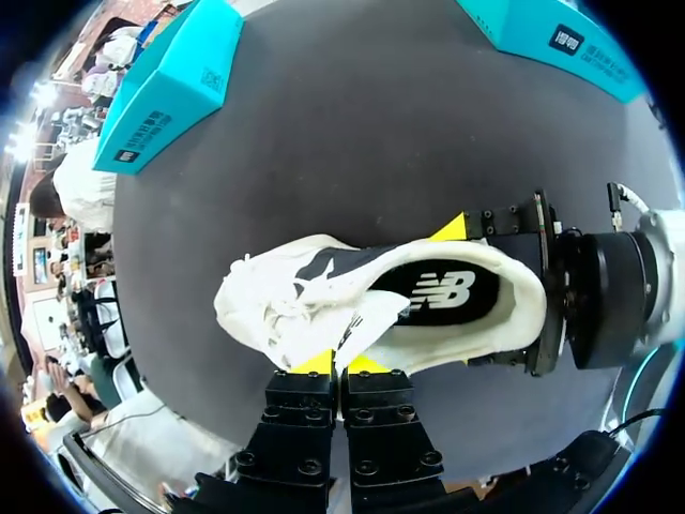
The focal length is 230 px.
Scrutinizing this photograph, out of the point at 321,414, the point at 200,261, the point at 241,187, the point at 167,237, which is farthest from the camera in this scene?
the point at 167,237

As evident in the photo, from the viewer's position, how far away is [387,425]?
0.061 metres

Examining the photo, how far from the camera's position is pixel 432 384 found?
0.208 metres

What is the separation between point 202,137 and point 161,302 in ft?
1.056

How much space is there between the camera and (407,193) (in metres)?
0.202

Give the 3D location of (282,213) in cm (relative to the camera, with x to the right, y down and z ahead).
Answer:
(-6.5, -5.4, 24.2)

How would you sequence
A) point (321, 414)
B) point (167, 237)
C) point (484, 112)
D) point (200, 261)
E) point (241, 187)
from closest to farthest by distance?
point (321, 414) → point (484, 112) → point (241, 187) → point (200, 261) → point (167, 237)

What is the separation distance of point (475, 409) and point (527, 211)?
0.229 m

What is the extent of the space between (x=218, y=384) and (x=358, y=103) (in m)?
0.465

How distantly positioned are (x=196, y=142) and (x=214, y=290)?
0.806ft

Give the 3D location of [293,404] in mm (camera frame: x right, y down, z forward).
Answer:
(-18, 55, 74)

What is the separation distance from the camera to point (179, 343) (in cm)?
33.7

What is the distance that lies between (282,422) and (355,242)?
17.8 cm

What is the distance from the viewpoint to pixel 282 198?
9.47 inches

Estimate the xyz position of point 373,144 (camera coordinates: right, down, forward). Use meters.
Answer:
(0.033, -0.120, 0.206)

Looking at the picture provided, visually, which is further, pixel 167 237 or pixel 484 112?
pixel 167 237

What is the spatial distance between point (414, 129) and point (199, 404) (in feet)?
1.983

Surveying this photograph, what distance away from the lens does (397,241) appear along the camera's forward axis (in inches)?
8.22

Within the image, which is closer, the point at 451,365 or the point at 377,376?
the point at 377,376

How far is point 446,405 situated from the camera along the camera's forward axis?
20.4cm

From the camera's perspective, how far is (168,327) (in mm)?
345

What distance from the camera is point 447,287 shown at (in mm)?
164

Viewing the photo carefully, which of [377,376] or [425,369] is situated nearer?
[377,376]
